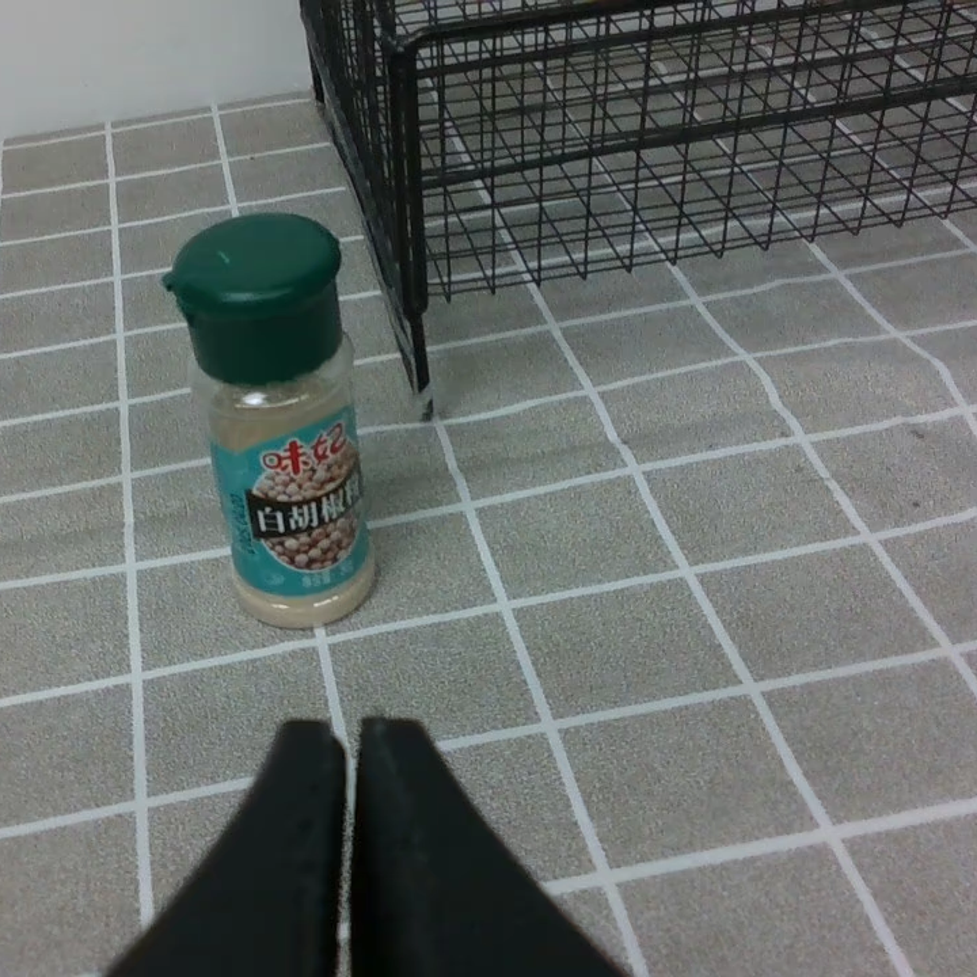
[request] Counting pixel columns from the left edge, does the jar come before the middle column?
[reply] Yes.
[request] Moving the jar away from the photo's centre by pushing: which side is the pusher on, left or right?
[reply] Right.
